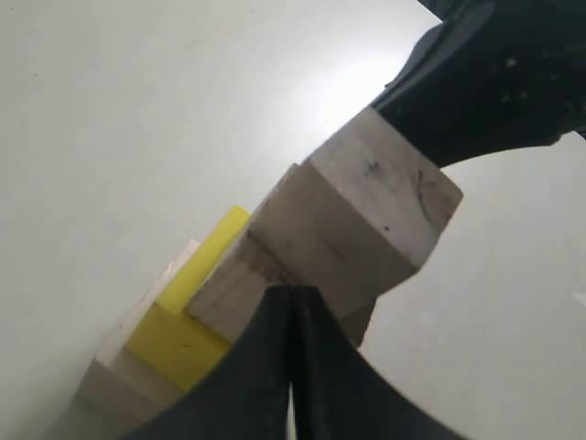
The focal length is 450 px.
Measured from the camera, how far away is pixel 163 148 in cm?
37.1

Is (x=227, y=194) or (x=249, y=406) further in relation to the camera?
(x=227, y=194)

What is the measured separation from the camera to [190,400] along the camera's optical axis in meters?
0.068

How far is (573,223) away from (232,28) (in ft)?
1.668

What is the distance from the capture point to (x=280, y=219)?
5.06 inches

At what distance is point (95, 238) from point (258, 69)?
256 millimetres

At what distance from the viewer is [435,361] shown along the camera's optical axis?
389mm

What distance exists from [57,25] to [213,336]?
0.338m

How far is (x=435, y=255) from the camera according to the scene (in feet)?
1.494

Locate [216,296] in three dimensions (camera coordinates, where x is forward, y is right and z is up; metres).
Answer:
(0.155, -0.026, -0.033)

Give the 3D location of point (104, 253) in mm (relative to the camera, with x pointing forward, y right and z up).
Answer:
(306, -126, -36)

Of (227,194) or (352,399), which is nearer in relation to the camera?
(352,399)

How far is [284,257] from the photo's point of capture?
0.134m

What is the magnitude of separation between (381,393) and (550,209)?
62.6 cm

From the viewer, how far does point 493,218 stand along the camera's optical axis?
0.534 metres

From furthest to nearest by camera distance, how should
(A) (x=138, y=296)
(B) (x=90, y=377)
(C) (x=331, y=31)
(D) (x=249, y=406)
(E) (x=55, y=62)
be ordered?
(C) (x=331, y=31) > (E) (x=55, y=62) > (A) (x=138, y=296) > (B) (x=90, y=377) > (D) (x=249, y=406)

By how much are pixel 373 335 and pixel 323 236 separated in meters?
0.275

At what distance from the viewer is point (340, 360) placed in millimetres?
81

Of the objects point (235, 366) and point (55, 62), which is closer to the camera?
point (235, 366)

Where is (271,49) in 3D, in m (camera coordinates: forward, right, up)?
(0.504, -0.022, 0.167)

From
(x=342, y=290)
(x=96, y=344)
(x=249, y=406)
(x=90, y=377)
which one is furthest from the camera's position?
(x=96, y=344)

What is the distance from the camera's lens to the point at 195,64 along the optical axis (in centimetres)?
43.7

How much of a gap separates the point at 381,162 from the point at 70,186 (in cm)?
26.4
